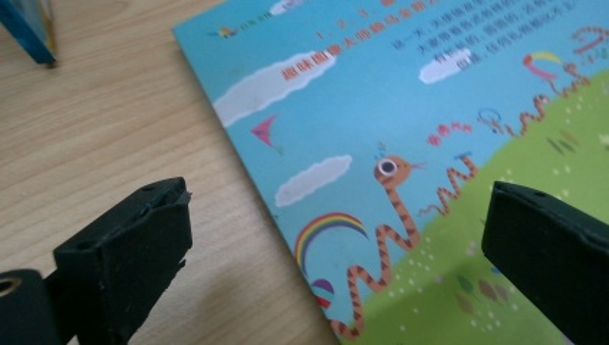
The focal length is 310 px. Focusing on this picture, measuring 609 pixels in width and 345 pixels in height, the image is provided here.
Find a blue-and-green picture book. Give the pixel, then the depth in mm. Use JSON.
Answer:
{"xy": [431, 108], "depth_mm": 125}

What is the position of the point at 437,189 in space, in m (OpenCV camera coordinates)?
(0.048, 0.006, 0.112)

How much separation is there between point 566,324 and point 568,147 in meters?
0.07

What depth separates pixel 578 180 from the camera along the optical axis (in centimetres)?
10.7

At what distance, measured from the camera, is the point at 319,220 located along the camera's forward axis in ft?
0.37

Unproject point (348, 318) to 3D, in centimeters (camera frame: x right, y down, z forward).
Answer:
(1.4, 4.6, 9.9)

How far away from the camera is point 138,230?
0.209 feet

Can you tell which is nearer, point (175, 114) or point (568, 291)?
point (568, 291)

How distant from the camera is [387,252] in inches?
4.16

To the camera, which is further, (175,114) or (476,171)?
(175,114)

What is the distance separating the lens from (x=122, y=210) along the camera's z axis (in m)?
0.07

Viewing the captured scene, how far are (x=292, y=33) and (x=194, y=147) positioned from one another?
0.07 meters

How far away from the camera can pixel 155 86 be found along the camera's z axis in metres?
0.16

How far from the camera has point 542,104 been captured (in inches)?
4.71

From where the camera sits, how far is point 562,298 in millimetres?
65

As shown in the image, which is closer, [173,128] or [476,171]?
[476,171]

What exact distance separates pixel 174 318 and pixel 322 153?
0.260ft

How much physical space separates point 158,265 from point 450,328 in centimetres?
8.5
